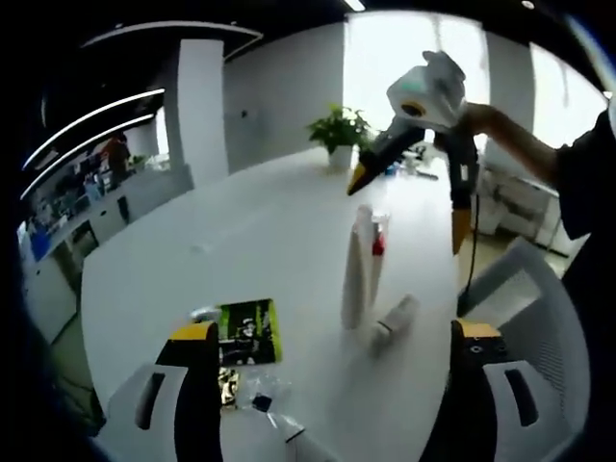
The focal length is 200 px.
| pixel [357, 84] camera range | 1933 millimeters |
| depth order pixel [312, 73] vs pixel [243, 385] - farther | pixel [312, 73] |
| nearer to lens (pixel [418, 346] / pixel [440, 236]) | pixel [418, 346] |
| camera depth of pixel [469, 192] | 164 millimeters |
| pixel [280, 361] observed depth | 234 millimeters |
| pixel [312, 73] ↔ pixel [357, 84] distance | 610 millimeters |
